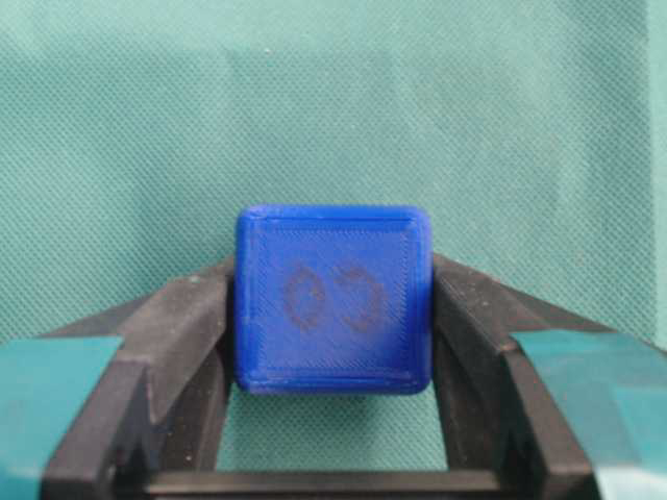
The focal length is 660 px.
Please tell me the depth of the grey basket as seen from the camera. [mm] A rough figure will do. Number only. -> no grey basket in view
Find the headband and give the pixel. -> no headband in this image
What is the depth value of the point at (178, 433) (mm)? A rough figure will do. Number only. -> 121
distance from camera to the point at (557, 448) (mm)? A rough figure will do. Number only. -> 77
